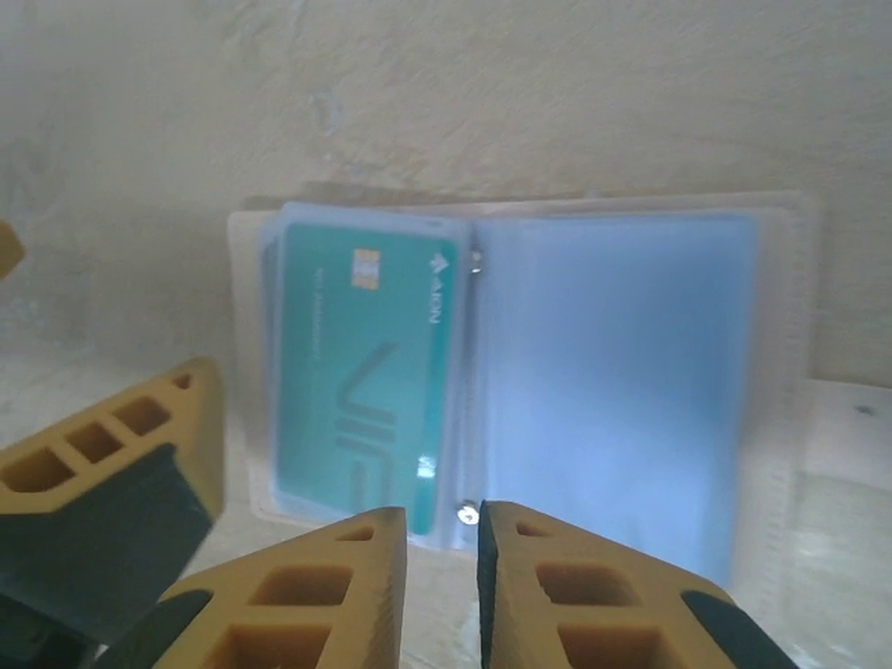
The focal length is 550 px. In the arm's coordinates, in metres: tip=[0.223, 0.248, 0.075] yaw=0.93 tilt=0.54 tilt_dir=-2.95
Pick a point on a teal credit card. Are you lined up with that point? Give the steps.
Teal credit card: pixel (363, 378)
Going straight down, the gripper lands at: (537, 434)
Gap right in the picture ≈ -0.050 m
Gap up in the picture ≈ 0.012 m
Picture right, in the arm's axes = (cos(yaw), sin(yaw)) = (cos(0.93), sin(0.93)) = (0.598, 0.802)
Picture up, in the arm's axes = (-sin(yaw), cos(yaw)) = (-0.802, 0.598)
Move = gap right · picture right + gap up · picture up = -0.050 · (0.598, 0.802) + 0.012 · (-0.802, 0.598) = (-0.040, -0.033) m
Goal = tip + move = (0.223, 0.248) + (-0.040, -0.033) = (0.183, 0.215) m
Length of the move = √((-0.040)² + (-0.033)²) = 0.052 m
Lined up (within 0.02 m)? 0.052 ≥ 0.02, so no
